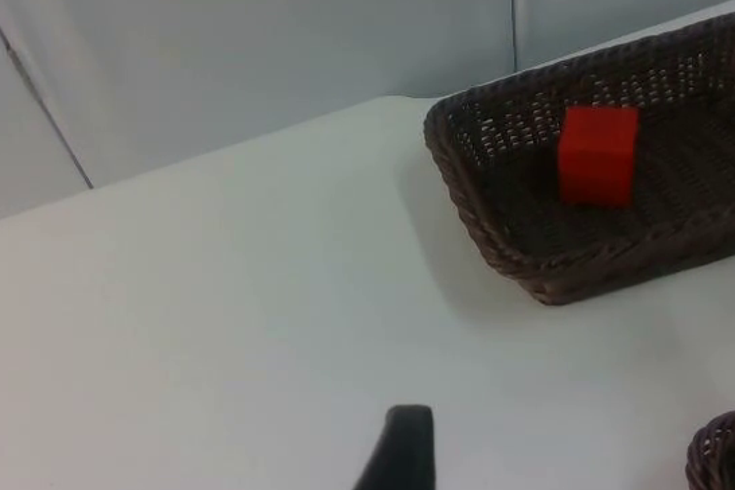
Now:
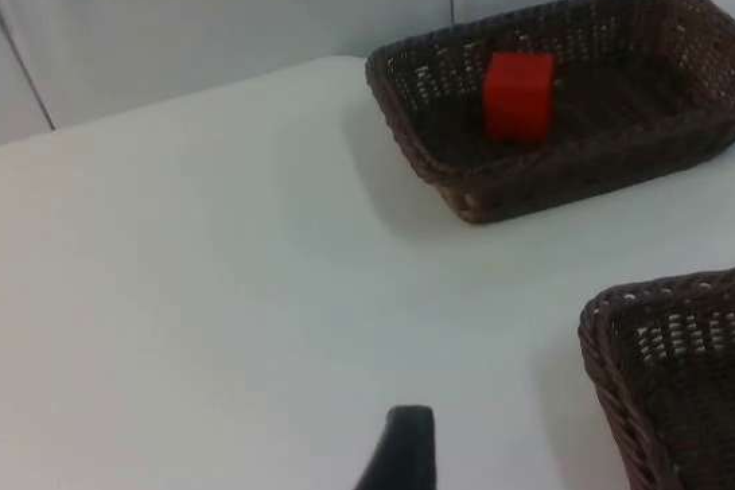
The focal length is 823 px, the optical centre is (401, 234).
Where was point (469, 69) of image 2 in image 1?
[538, 119]
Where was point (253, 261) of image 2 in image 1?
[307, 350]
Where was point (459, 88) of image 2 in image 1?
[528, 140]
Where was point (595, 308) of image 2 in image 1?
[706, 440]
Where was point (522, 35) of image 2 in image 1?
[598, 80]
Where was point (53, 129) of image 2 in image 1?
[89, 188]
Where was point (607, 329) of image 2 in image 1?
[721, 469]
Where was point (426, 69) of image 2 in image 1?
[490, 122]
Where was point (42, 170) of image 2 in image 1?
[81, 237]
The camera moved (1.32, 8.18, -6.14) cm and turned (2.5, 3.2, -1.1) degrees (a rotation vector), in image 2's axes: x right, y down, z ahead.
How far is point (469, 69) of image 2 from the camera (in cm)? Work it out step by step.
In image 1: (538, 119)
Lens distortion: small
Corrected for the turn = (538, 119) rotated by (-2.5, -3.2, 1.1) degrees = (492, 158)
Disparity in y = 158 − 69 = 89 px
Pixels from centre = 158 − 234 = -76 px
Depth = (focal length × move down − pixels from centre × move ahead) ÷ disparity = (823 × 8.18 − (-76) × (-6.14)) ÷ 89 = (6732.14 − 466.64) ÷ 89 = 6265.5 ÷ 89 = 70.4 cm
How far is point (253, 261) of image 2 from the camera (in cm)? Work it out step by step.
In image 1: (307, 350)
Lens distortion: small
Corrected for the turn = (307, 350) rotated by (-2.5, -3.2, 1.1) degrees = (257, 386)
Disparity in y = 386 − 261 = 125 px
Pixels from centre = 386 − 234 = 152 px
Depth = (focal length × move down − pixels from centre × move ahead) ÷ disparity = (823 × 8.18 − 152 × (-6.14)) ÷ 125 = (6732.14 − (-933.28)) ÷ 125 = 7665.42 ÷ 125 = 61.3 cm
